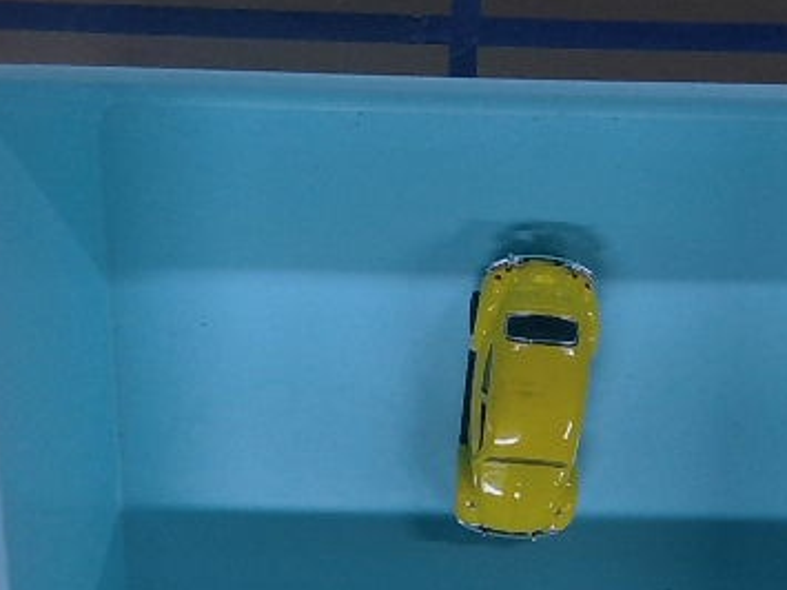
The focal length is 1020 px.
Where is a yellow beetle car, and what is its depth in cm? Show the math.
Pixel: (537, 302)
Endpoints: (516, 536), (541, 258)
Apparent size = sqrt((541 - 516)^2 + (536 - 258)^2) = 279 px
Real size ≈ 10.8 cm
Depth = focal length * real size / apparent size = 1020 * 10.8 / 279 = 39.5 cm
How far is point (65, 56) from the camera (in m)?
0.37
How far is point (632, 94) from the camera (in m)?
0.28
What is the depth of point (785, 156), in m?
0.38
